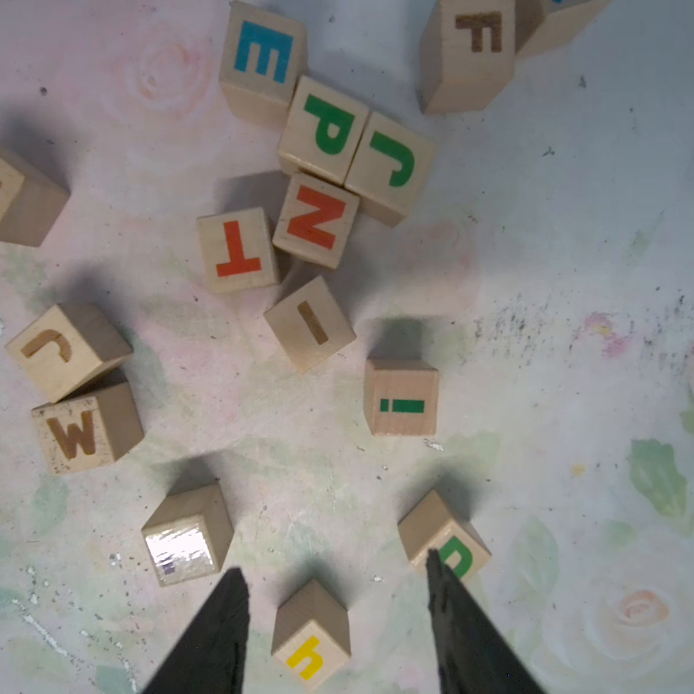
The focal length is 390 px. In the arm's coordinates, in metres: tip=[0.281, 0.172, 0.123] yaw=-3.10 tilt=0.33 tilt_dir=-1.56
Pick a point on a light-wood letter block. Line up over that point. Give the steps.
Light-wood letter block: at (309, 625)
Where the gripper would land: (326, 429)
Offset right in the picture ≈ -0.008 m
Offset up in the picture ≈ -0.085 m
Picture right, in the arm's axes = (cos(yaw), sin(yaw)) = (cos(-3.10), sin(-3.10)) = (-0.999, -0.042)
Picture up, in the arm's axes = (-sin(yaw), cos(yaw)) = (0.042, -0.999)
Move = offset right × picture right + offset up × picture up = -0.008 × (-0.999, -0.042) + (-0.085) × (0.042, -0.999) = (0.004, 0.085) m
Goal = tip + move = (0.281, 0.172) + (0.004, 0.085) = (0.285, 0.257) m
Length of the move = √(0.004² + 0.085²) = 0.085 m
Already lined up (within 0.02 m)? 0.085 ≥ 0.02, so no
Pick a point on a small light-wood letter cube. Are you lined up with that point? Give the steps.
Small light-wood letter cube: at (306, 319)
Where the gripper would land: (326, 429)
Offset right in the picture ≈ -0.010 m
Offset up in the picture ≈ 0.055 m
Picture right, in the arm's axes = (cos(yaw), sin(yaw)) = (cos(-3.10), sin(-3.10)) = (-0.999, -0.042)
Picture up, in the arm's axes = (-sin(yaw), cos(yaw)) = (0.042, -0.999)
Move = offset right × picture right + offset up × picture up = -0.010 × (-0.999, -0.042) + 0.055 × (0.042, -0.999) = (0.012, -0.055) m
Goal = tip + move = (0.281, 0.172) + (0.012, -0.055) = (0.293, 0.117) m
Length of the move = √(0.012² + (-0.055)²) = 0.056 m
Lined up (within 0.02 m)? 0.056 ≥ 0.02, so no
